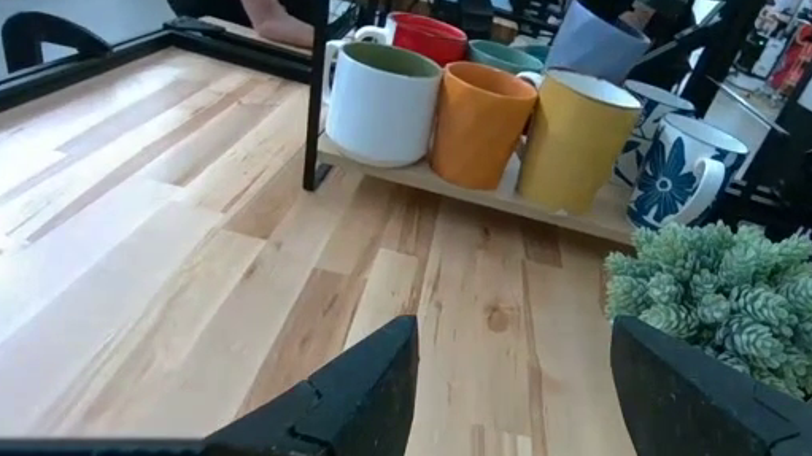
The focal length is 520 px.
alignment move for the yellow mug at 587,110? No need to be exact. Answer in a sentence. The end effector points straight at the yellow mug at 587,110 after shifting 0.09 metres right and 0.02 metres up.
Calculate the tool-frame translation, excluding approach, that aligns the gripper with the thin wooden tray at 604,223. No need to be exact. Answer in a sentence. To line the gripper up with the thin wooden tray at 604,223 in its own frame, it should move 0.12 metres right and 0.10 metres down.
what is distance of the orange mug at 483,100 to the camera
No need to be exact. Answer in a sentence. Measured from the camera, the orange mug at 483,100 is 0.44 metres away.
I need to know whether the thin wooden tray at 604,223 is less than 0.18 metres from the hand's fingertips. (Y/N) N
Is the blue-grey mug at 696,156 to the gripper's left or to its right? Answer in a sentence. To reach the blue-grey mug at 696,156, the hand has to go right.
